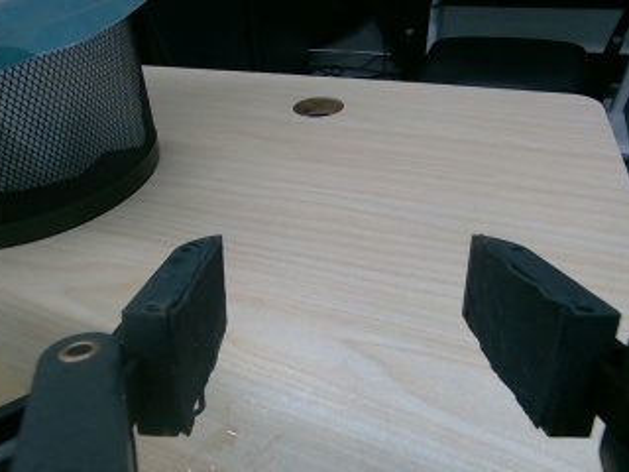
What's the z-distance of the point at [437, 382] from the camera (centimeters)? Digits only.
18.1

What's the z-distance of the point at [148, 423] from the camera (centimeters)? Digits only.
7.1

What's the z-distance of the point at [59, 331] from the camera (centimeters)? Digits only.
21.3

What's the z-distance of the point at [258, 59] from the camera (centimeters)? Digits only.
175.6

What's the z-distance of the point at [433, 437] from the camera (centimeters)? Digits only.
16.3

